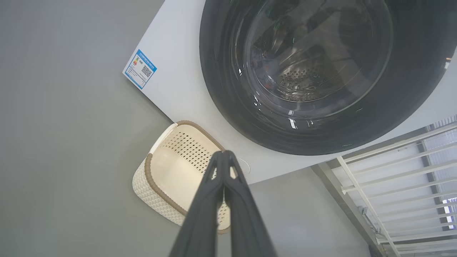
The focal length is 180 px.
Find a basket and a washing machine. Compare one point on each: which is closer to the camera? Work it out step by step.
Basket: at (169, 173), depth ≈ 50.9 cm
Washing machine: at (307, 79), depth ≈ 40.6 cm
Compare the depths: 40.6 < 50.9
Closer to the camera: washing machine
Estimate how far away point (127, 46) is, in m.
0.597
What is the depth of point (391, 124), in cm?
35.2
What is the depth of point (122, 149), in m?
0.445
